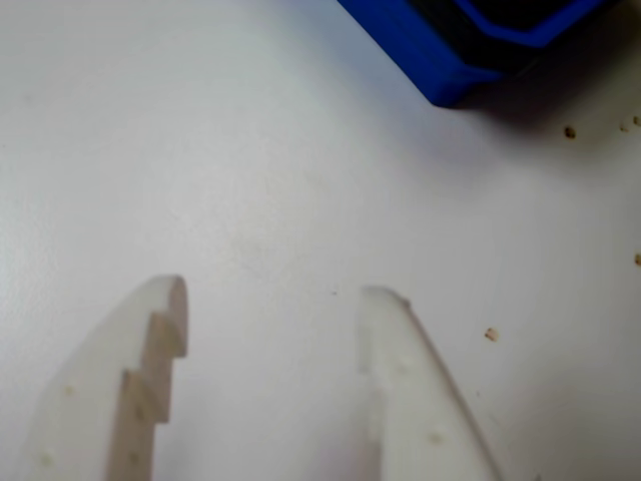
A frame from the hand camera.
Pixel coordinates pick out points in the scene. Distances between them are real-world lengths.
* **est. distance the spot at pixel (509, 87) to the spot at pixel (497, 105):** 29 mm
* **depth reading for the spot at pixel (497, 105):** 264 mm
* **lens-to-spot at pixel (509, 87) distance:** 268 mm
